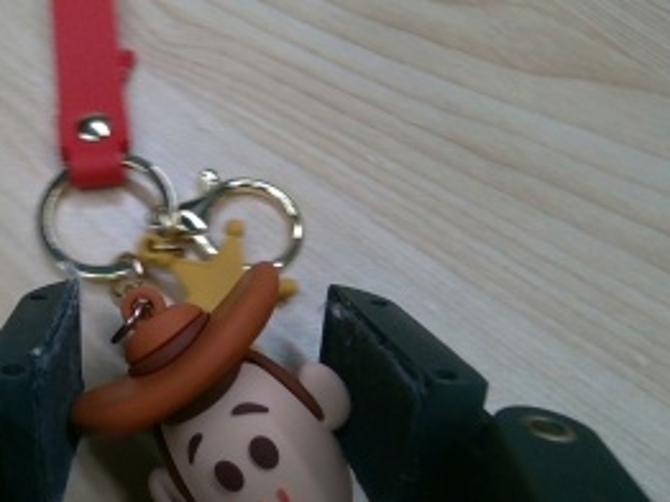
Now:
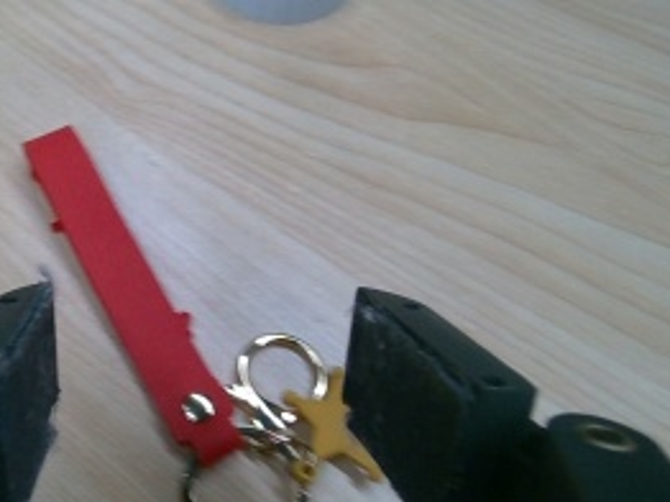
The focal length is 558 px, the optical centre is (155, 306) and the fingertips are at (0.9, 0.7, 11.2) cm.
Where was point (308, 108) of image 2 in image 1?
[402, 59]
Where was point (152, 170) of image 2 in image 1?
[200, 138]
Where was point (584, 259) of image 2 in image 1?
out of view
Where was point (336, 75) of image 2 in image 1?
[437, 15]
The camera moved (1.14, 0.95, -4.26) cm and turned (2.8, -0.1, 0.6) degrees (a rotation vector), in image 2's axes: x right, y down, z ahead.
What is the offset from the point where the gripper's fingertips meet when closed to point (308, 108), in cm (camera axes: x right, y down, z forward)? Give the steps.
Match in image 1: (402, 59)
Lens distortion: small
With the camera's turn undone = (402, 59) rotated by (-2.8, 0.1, -0.6) degrees = (396, 88)
Disparity in x = 396 − 308 = 88 px
Pixels from centre = 396 − 155 = 241 px
Depth = (focal length × move right − pixels from centre × move ahead) / disparity = (558 × 1.14 − 241 × (-4.26)) / 88 = (636.12 − (-1026.66)) / 88 = 1662.78 / 88 = 18.9 cm
Right of the camera = (x − centre x) × depth / focal length = (308 − 155) × 18.9 / 558 = 5.2 cm
Down from the camera = (y − centre y) × depth / focal length = (108 − 306) × 18.9 / 558 = -6.7 cm
From the fingertips = (right, down, depth) − fingertips = (5.2, -6.7, 18.9) − (0.9, 0.7, 11.2) = (4.3, -7.4, 7.7) cm
If I closed now, would that point be between the fingertips? no
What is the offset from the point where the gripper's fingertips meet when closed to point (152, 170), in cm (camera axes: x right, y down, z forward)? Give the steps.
Match in image 1: (200, 138)
Lens distortion: small
With the camera's turn undone = (200, 138) rotated by (-2.8, 0.1, -0.6) degrees = (199, 167)
Disparity in x = 199 − 152 = 47 px
Pixels from centre = 199 − 155 = 44 px
Depth = (focal length × move right − pixels from centre × move ahead) / disparity = (558 × 1.14 − 44 × (-4.26)) / 47 = (636.12 − (-187.44)) / 47 = 823.56 / 47 = 17.5 cm
Right of the camera = (x − centre x) × depth / focal length = (152 − 155) × 17.5 / 558 = -0.1 cm
Down from the camera = (y − centre y) × depth / focal length = (170 − 306) × 17.5 / 558 = -4.3 cm
From the fingertips = (right, down, depth) − fingertips = (-0.1, -4.3, 17.5) − (0.9, 0.7, 11.2) = (-1.0, -5.0, 6.3) cm
If I closed now, would that point be between the fingertips? no
